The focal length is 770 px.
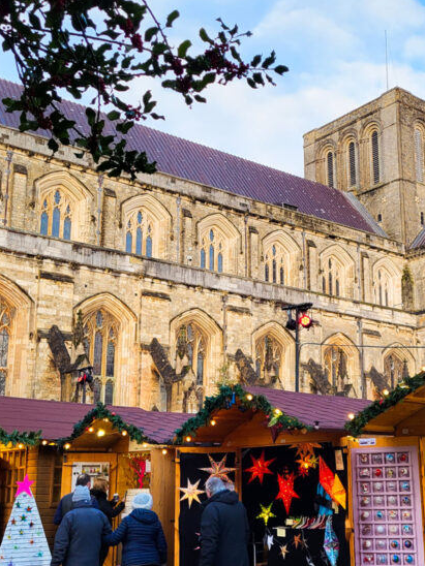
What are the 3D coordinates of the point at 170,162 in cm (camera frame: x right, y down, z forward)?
(-183, -524, 3389)

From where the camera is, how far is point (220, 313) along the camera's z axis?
30305mm

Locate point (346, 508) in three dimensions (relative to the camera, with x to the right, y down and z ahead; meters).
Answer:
(1.63, 2.74, 9.23)

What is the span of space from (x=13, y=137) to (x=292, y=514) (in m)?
20.8

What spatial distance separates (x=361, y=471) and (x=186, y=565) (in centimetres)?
323

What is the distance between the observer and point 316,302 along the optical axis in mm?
33365

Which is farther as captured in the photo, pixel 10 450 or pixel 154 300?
pixel 154 300

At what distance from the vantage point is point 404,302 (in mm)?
38363

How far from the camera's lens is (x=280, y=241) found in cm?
3447

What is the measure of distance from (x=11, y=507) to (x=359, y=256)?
2619 cm

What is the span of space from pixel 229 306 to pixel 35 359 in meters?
8.60

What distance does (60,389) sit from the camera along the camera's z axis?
81.4ft

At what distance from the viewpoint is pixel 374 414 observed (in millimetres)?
8376

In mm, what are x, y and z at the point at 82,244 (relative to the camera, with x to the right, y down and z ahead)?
(-4562, -1356, 27504)

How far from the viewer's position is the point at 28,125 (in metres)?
4.90

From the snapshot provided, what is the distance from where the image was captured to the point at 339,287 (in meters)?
36.4

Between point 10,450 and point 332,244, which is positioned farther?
point 332,244

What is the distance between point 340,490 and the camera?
9359 mm

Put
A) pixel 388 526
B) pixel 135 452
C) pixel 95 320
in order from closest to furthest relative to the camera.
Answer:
pixel 388 526 → pixel 135 452 → pixel 95 320

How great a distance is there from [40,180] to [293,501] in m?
20.2

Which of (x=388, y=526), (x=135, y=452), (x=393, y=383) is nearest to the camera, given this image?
(x=388, y=526)

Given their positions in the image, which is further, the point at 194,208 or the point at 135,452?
the point at 194,208

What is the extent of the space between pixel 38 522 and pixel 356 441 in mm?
5651
